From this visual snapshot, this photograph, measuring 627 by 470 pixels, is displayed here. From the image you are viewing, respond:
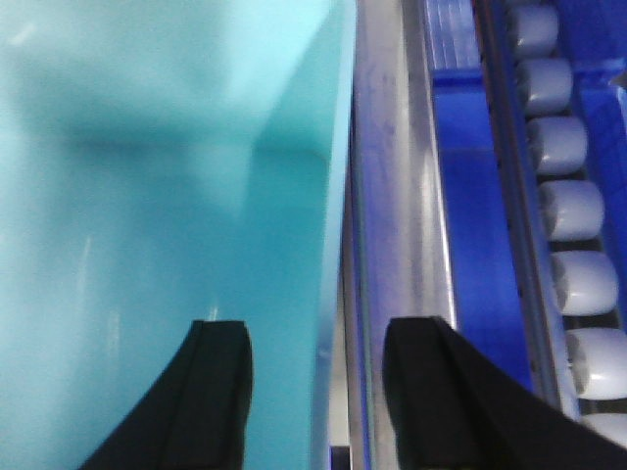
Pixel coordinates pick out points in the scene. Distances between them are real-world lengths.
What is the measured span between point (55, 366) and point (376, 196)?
0.520 feet

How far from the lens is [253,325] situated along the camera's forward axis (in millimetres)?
228

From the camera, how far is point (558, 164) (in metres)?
0.246

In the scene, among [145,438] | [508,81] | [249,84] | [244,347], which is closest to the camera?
[145,438]

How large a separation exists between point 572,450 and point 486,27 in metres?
0.283

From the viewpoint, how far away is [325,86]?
20.4 centimetres

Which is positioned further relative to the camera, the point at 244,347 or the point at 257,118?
the point at 257,118

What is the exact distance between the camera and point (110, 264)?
22.0 centimetres

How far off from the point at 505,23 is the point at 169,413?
28.8 centimetres

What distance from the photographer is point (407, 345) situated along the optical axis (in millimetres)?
104

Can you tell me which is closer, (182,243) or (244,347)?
(244,347)

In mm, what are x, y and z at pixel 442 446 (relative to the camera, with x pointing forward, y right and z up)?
(79, 21, -37)

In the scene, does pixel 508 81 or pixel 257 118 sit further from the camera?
pixel 508 81

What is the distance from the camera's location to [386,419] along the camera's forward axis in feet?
0.777

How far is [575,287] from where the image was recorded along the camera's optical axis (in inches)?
8.66

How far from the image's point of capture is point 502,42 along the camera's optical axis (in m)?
0.287

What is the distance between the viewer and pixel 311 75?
0.648ft

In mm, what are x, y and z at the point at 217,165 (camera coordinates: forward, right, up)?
(238, -47, 26)

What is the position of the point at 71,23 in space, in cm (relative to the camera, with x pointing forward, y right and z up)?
(18.8, -9.3, 7.5)

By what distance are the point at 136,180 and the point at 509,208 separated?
19.4 cm

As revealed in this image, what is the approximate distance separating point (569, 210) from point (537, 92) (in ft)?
0.225

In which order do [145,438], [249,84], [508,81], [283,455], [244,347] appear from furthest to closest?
[508,81]
[283,455]
[249,84]
[244,347]
[145,438]

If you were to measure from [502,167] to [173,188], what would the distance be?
0.178 m
